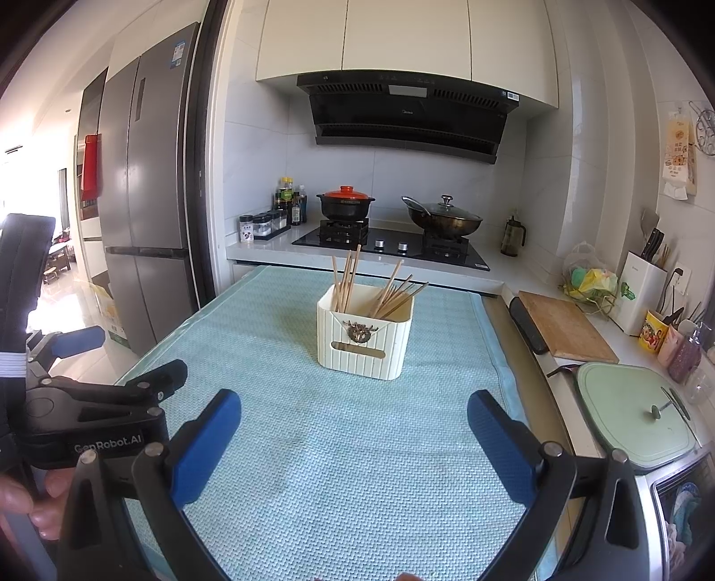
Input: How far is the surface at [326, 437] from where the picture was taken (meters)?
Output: Roughly 0.374 meters.
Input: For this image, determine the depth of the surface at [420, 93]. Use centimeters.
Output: Roughly 85.8 centimeters.
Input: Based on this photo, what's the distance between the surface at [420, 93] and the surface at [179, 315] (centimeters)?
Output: Roughly 147.7 centimeters.
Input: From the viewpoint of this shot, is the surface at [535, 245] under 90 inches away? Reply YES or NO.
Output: YES.
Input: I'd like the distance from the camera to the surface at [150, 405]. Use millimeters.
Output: Roughly 104 millimeters.
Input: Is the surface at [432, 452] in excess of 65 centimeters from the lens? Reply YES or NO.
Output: NO.
